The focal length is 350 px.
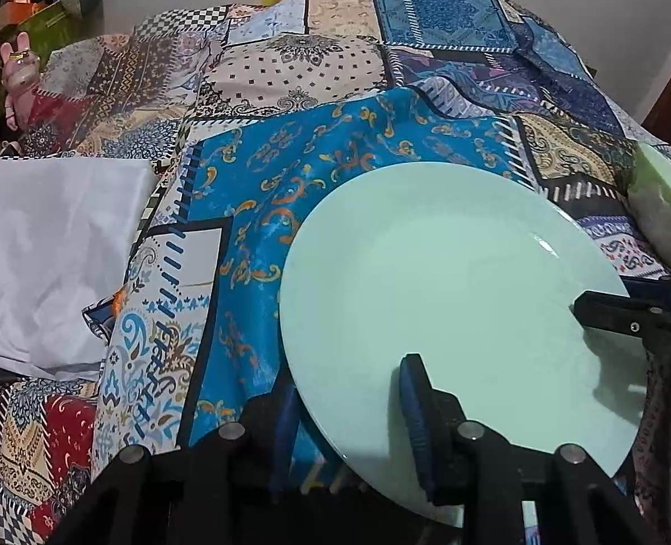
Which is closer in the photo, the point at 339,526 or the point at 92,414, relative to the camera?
the point at 339,526

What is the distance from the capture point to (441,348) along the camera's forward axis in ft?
0.437

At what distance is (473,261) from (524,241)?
0.040 m

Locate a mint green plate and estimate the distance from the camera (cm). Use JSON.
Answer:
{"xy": [443, 299], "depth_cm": 14.6}

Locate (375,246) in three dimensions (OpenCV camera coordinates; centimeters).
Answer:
(1.7, -1.1, 15.0)

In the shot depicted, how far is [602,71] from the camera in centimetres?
127.2

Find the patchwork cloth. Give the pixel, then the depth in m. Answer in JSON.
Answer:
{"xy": [331, 164], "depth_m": 0.183}

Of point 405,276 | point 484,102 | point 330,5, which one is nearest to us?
point 405,276

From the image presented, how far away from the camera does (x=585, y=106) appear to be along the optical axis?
374 mm

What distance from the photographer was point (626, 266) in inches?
6.75

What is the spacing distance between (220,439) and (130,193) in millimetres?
358

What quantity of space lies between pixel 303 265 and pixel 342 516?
9.4 centimetres

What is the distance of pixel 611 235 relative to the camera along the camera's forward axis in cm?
18.4

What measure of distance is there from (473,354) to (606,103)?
0.567 meters

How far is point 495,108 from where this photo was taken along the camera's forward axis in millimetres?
278

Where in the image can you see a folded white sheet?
(29, 253)

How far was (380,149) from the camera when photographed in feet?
0.685

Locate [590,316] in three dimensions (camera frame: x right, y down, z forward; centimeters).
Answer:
(13.0, 2.2, 14.1)

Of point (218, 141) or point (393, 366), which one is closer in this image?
point (393, 366)

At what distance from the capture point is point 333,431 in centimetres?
9.9
